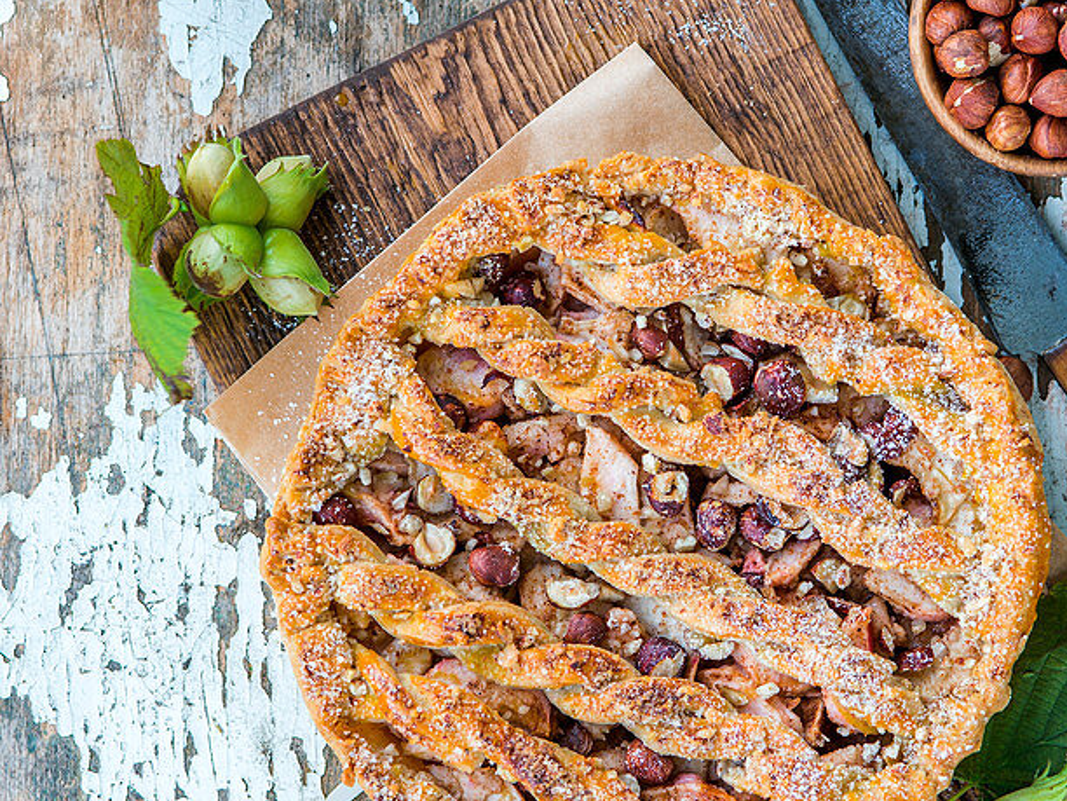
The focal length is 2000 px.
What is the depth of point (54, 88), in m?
0.669
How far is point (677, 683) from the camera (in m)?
0.570
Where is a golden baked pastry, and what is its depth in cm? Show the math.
Location: (654, 541)
Endpoints: (281, 616), (1034, 461)
Size in the image = sqrt((1034 - 281)^2 + (616 - 461)^2) = 769 px
True size: about 22.2 cm
Distance from the camera = focal length * true size / size in the image = 2000 * 22.2 / 769 = 57.7 cm
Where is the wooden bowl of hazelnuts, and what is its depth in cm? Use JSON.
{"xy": [1052, 34], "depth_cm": 58.3}
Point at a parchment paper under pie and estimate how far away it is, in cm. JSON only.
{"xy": [302, 351], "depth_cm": 62.7}
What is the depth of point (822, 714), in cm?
57.2
